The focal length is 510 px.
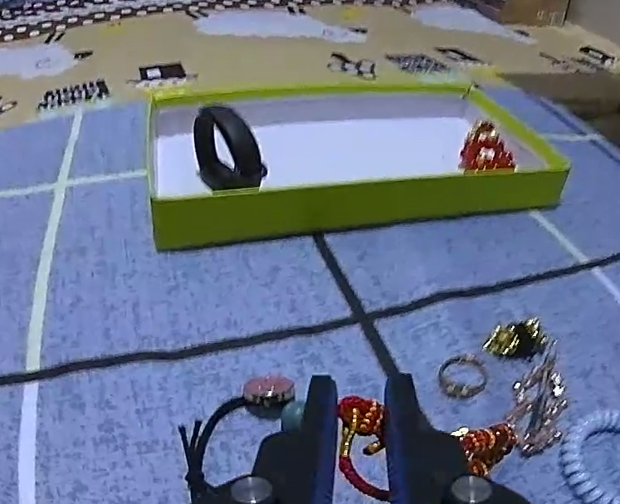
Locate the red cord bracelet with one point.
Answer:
(360,422)

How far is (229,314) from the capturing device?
241 millimetres

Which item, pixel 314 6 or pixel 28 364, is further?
pixel 314 6

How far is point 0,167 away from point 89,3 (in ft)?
3.251

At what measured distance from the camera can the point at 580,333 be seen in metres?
0.239

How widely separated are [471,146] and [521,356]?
0.192 metres

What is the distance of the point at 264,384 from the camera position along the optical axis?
20.0cm

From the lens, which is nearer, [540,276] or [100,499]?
[100,499]

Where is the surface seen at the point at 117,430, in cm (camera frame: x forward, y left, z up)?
(18.4, 7.7, -7.0)

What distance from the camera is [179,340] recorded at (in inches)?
8.89

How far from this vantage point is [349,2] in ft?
4.030

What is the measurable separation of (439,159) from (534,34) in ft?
3.469

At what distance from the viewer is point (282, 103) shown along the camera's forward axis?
0.400m

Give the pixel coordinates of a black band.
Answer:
(227,147)

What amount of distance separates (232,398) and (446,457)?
13.2 centimetres

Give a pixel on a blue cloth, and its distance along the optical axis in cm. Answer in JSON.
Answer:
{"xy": [121, 345], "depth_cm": 22.0}

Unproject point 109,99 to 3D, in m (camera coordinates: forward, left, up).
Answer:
(0.617, 0.267, 0.199)

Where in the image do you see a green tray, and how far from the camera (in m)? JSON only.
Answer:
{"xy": [356, 206], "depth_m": 0.292}

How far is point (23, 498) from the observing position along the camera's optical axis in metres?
0.152

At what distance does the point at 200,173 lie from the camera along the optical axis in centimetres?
33.0

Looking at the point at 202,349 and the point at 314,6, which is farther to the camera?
the point at 314,6
